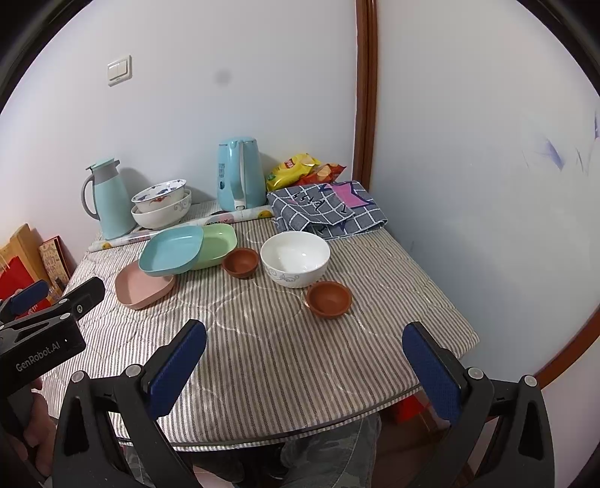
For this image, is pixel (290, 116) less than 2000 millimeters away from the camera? Yes
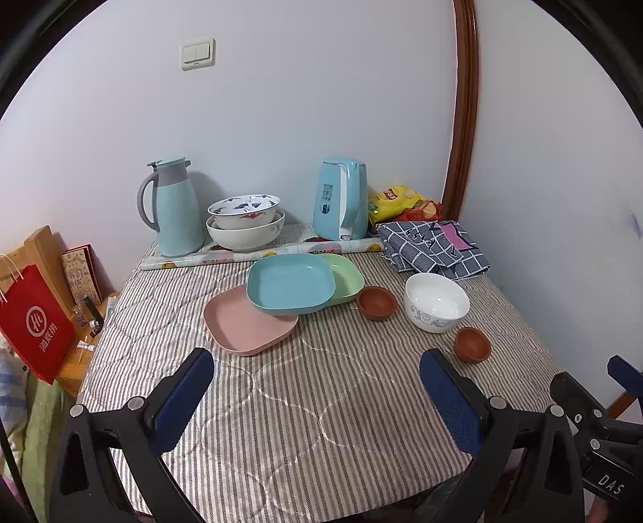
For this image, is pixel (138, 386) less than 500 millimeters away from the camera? Yes
